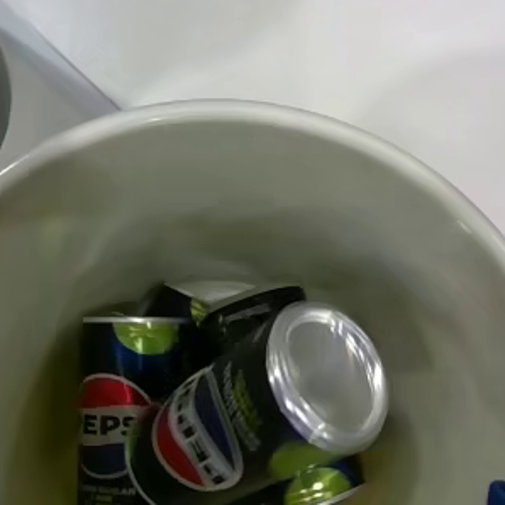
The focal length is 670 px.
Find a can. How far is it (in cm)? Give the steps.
Pixel: (334, 482)
Opposite edges: (262, 501), (364, 474)
Apparent span = √((364 - 262)² + (501 - 474)²) = 106 px
True span ≈ 4.6 cm
Depth = focal length × true span / apparent span = 670 × 4.6 / 106 = 29.1 cm
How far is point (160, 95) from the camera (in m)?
0.422
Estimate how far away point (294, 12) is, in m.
0.429
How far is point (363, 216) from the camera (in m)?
0.232
